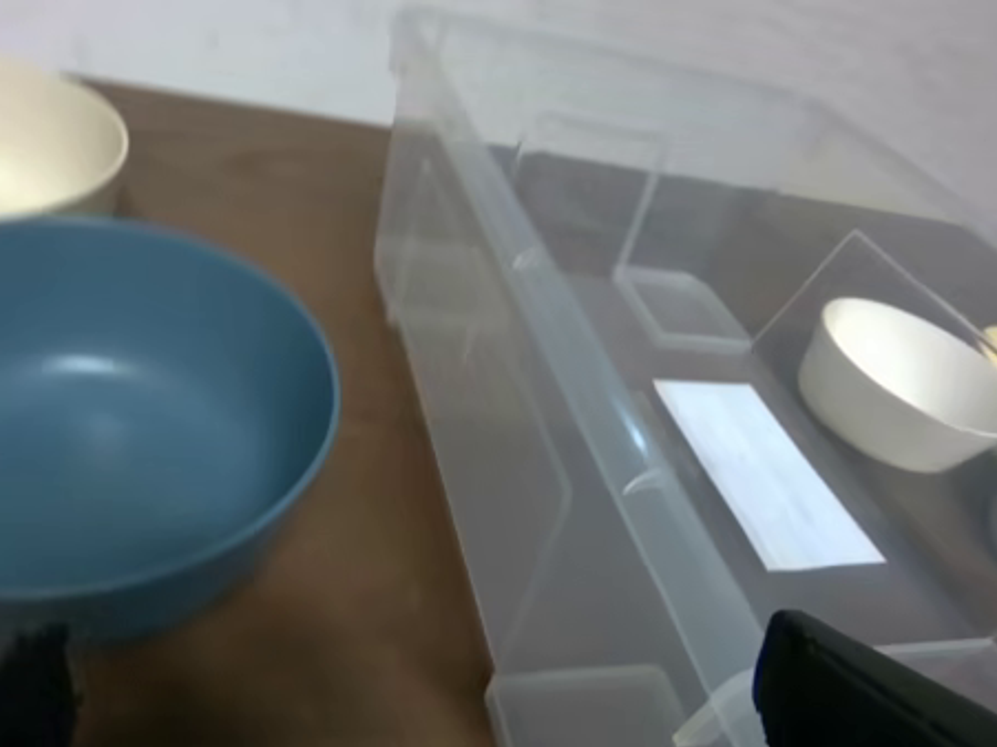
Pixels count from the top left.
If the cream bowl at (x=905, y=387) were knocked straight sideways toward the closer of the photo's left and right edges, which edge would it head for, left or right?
Right
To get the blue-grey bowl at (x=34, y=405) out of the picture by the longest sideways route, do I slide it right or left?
Right
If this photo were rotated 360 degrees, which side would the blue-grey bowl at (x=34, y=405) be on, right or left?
Left
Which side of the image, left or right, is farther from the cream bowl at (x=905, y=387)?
Left
